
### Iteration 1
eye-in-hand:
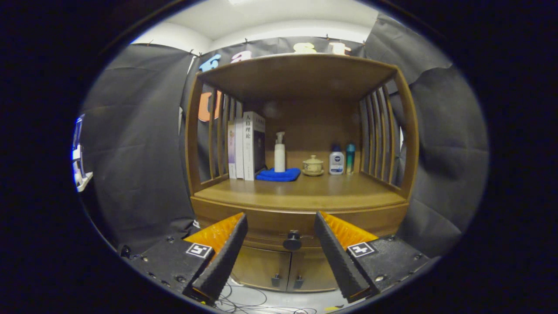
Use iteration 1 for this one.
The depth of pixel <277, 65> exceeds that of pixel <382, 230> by 55 mm.

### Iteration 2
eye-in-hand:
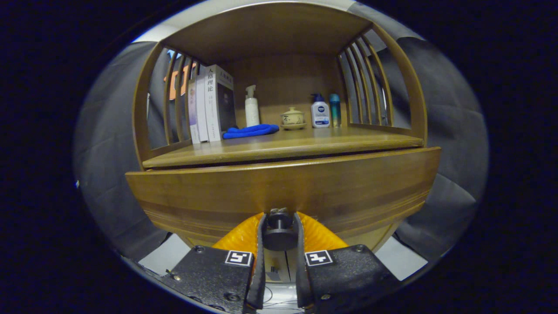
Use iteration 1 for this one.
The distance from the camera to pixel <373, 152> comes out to 429 mm.

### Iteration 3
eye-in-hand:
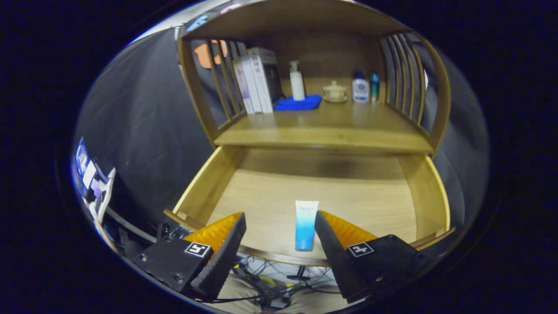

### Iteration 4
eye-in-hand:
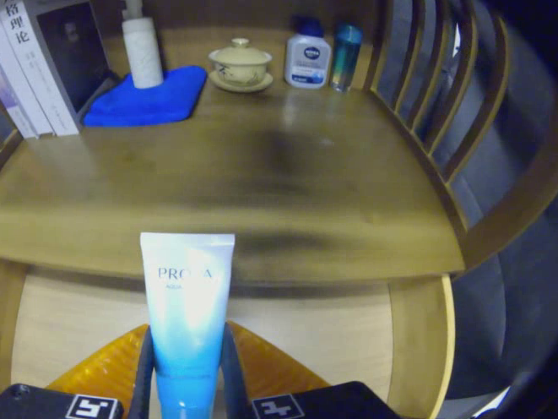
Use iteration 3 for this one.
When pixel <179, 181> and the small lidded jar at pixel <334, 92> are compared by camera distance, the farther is pixel <179, 181>.
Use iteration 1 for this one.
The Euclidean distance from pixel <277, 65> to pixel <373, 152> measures 444 mm.

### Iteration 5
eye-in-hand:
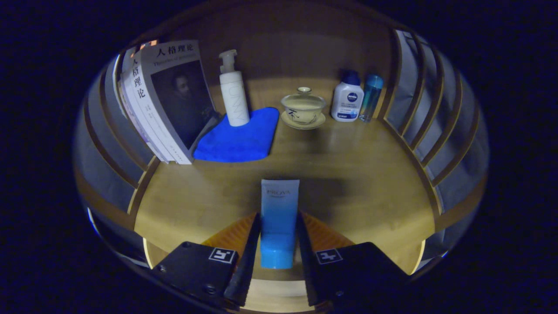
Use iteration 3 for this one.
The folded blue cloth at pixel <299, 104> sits 404 mm from the camera.

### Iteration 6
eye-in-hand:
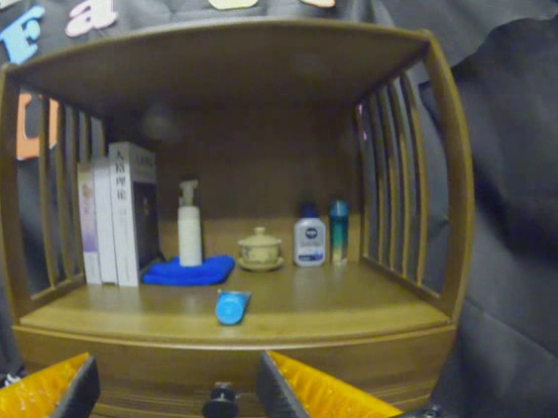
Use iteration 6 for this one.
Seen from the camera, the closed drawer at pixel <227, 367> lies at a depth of 280 mm.
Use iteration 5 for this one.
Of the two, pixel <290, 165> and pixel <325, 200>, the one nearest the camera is pixel <325, 200>.
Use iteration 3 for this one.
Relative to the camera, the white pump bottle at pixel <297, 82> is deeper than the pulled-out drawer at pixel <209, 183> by 137 mm.
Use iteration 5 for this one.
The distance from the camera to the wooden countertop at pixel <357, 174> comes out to 179 mm.
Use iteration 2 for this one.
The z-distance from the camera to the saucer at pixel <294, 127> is 413 mm.
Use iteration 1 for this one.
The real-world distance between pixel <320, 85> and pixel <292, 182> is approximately 383 mm.
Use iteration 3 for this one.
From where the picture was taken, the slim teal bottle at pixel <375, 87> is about 362 mm away.
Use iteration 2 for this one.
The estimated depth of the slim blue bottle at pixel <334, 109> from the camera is 445 mm.
